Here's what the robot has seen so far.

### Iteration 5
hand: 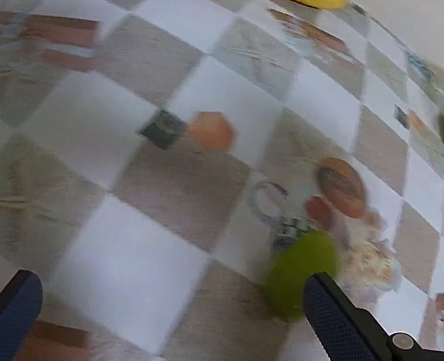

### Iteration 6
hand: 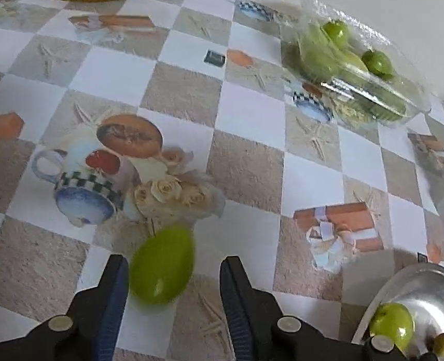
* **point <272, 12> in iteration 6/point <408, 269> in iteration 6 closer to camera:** point <408, 269> in iteration 6
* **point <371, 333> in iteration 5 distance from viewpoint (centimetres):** 7.6
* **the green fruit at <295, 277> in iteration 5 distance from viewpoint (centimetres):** 15.5
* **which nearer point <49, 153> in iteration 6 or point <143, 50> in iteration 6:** point <49, 153> in iteration 6
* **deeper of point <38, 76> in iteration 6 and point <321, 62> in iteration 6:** point <321, 62> in iteration 6
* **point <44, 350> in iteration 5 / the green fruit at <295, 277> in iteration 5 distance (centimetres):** 13.2
